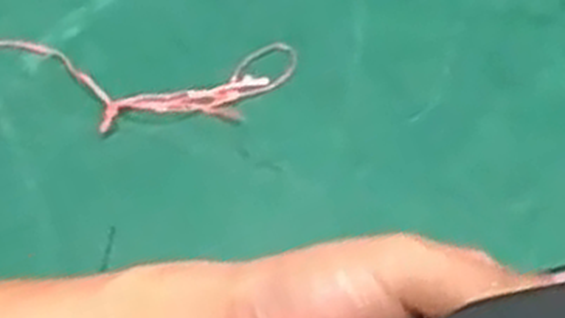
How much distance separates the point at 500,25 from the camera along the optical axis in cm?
123.3

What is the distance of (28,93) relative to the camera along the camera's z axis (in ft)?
3.786

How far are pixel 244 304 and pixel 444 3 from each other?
3.072 feet

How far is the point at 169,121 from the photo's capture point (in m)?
1.145

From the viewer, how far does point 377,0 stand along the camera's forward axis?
4.128ft

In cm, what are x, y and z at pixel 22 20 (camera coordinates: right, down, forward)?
(-27.9, -14.8, 123.0)

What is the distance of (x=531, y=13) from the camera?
124.3 centimetres

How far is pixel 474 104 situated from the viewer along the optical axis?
1171 millimetres

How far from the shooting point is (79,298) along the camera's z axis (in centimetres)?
37.7

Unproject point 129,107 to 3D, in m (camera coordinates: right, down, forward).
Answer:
(-0.153, -0.051, 1.147)

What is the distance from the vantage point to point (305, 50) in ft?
3.940

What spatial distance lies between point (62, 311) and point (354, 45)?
0.865 m

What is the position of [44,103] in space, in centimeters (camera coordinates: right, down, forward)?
(-23.9, -5.6, 114.7)

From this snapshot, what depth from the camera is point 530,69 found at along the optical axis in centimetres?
120.2
